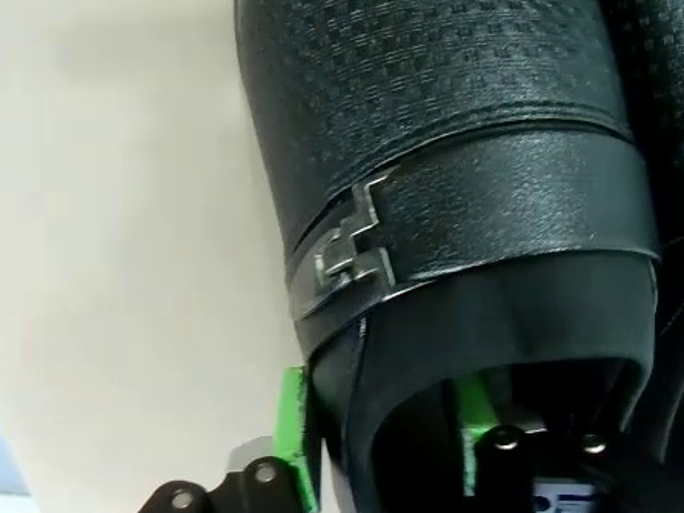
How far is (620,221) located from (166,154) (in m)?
0.128

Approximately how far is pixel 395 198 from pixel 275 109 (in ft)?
0.133

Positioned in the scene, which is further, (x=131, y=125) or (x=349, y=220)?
(x=131, y=125)

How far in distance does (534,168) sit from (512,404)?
2.13 inches

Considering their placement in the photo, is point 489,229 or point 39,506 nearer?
point 489,229

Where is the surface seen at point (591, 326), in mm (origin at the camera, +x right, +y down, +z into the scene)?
(44, 12, 91)

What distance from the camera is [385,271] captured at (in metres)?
0.097

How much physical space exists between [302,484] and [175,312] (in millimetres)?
97

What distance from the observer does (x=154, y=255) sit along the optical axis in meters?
0.176

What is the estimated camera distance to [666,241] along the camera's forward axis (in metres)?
0.116

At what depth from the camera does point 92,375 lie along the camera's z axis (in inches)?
7.49

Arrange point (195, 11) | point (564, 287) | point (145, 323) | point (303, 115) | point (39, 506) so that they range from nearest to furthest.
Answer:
point (564, 287) < point (303, 115) < point (195, 11) < point (145, 323) < point (39, 506)

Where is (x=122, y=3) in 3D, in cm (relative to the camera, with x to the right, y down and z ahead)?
(-6.4, -7.5, 14.4)

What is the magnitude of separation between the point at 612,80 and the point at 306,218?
72 millimetres

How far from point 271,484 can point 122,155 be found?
0.111 metres

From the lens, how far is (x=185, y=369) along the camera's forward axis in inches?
7.63

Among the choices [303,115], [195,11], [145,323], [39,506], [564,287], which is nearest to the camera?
[564,287]

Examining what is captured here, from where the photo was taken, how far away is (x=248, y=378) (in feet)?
0.651

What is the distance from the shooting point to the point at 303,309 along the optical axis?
0.378 feet

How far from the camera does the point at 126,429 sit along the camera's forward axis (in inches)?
7.93

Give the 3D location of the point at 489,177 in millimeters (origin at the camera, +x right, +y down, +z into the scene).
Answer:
(25, -13, 93)

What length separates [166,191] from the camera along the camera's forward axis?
16.8cm

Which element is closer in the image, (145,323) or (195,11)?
(195,11)
